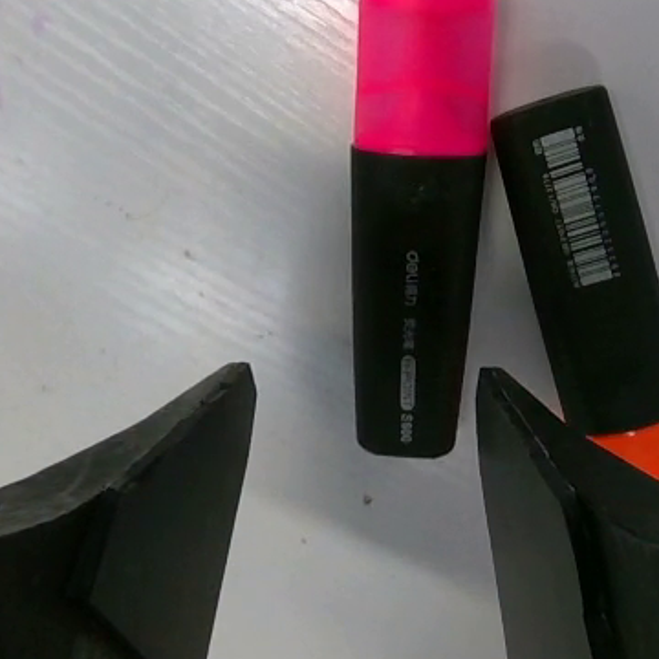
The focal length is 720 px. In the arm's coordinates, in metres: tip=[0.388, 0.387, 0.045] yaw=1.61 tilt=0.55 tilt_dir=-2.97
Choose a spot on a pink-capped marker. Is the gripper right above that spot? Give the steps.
Pink-capped marker: pixel (418, 277)
Where the gripper would land: (368, 359)
Error right in the image ≈ 0.012 m
Error up in the image ≈ 0.020 m
Image right, in the arm's axes = (cos(yaw), sin(yaw)) = (cos(1.61), sin(1.61)) = (-0.039, 0.999)
Image up, in the arm's axes = (-sin(yaw), cos(yaw)) = (-0.999, -0.039)
Move = error right × image right + error up × image up = 0.012 × (-0.039, 0.999) + 0.020 × (-0.999, -0.039) = (-0.020, 0.011) m
Goal = tip + move = (0.388, 0.387) + (-0.020, 0.011) = (0.368, 0.398) m
Distance to move = √((-0.020)² + 0.011²) = 0.023 m
Lined up (within 0.02 m)? 0.023 ≥ 0.02, so no
